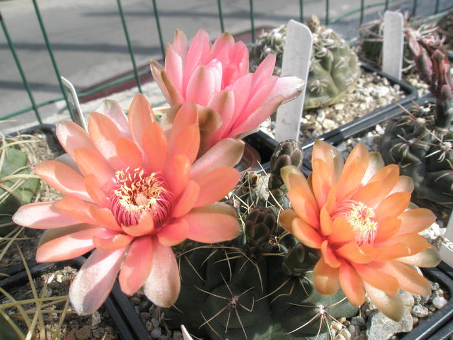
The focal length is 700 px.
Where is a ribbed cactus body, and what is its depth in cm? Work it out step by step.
Position in the image: (252, 287)
Edges: (182, 285), (343, 295)
Span in pixels = √((343 − 182)² + (295 − 285)²) = 161 px
True span ≈ 5.3 cm
Depth = focal length × true span ÷ span in pixels = 700 × 5.3 ÷ 161 = 23.0 cm
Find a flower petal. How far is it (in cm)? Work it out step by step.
Position in the image: (68, 245)
Edges: (36, 258), (107, 231)
Span in pixels = √((107 − 36)² + (258 − 231)²) = 76 px
True span ≈ 2.1 cm
Depth = focal length × true span ÷ span in pixels = 700 × 2.1 ÷ 76 = 19.3 cm
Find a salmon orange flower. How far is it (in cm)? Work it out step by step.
Position in the image: (133, 201)
Edges: (40, 261), (234, 139)
Span in pixels = √((234 − 40)² + (261 − 139)²) = 229 px
True span ≈ 6.5 cm
Depth = focal length × true span ÷ span in pixels = 700 × 6.5 ÷ 229 = 19.9 cm
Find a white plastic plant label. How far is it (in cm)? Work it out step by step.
Position in the image: (296, 69)
Edges: (285, 139), (299, 22)
Span in pixels = √((299 − 285)² + (139 − 22)²) = 118 px
True span ≈ 5.2 cm
Depth = focal length × true span ÷ span in pixels = 700 × 5.2 ÷ 118 = 30.8 cm
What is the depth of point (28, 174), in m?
0.31
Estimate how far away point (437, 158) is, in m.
0.32
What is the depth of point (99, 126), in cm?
20.7
